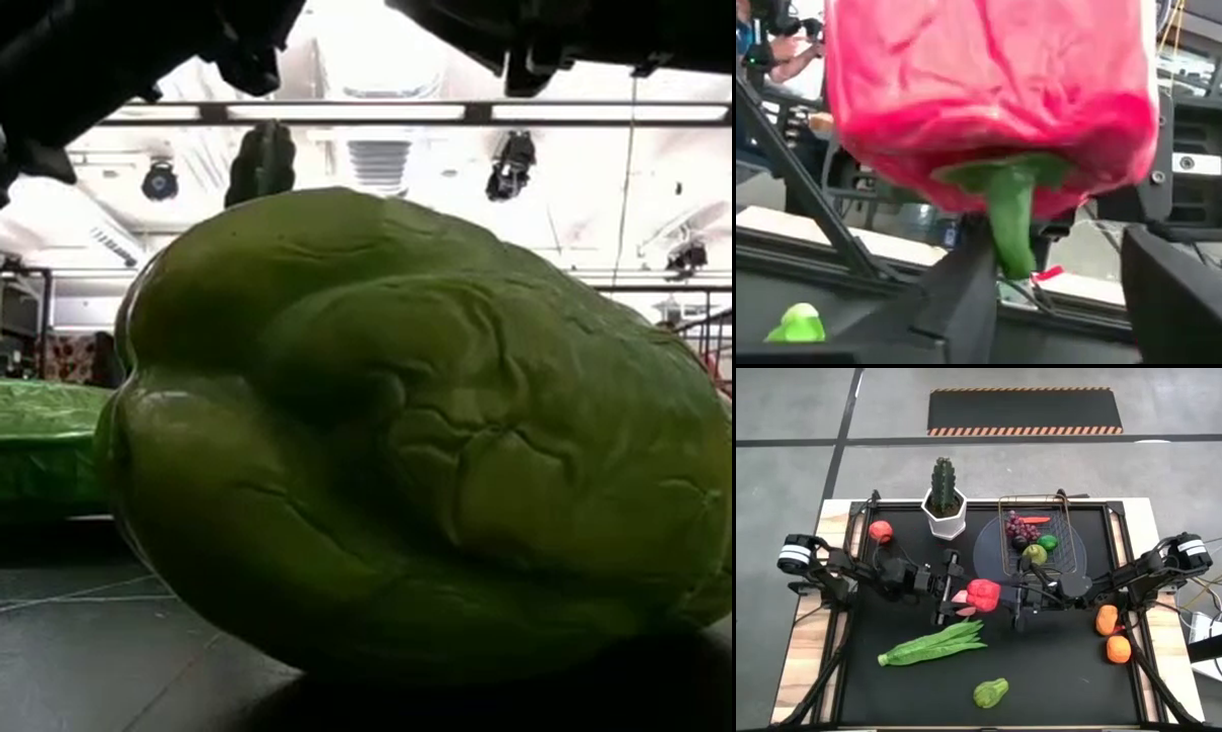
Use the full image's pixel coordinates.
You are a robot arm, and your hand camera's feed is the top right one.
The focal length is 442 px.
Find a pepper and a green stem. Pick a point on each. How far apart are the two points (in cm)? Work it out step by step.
Pepper: pixel (989, 56), depth ≈ 8.0 cm
Green stem: pixel (1008, 227), depth ≈ 9.4 cm
Offset across the image ≈ 3.3 cm
Depth offset = 9.4 - 8.0 = 1.4 cm
Straight-line distance = √(offset across the image² + depth offset²) = √(3.3² + 1.4²) = 3.6 cm
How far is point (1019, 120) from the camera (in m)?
0.081
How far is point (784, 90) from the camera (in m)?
1.551
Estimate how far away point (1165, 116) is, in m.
0.182
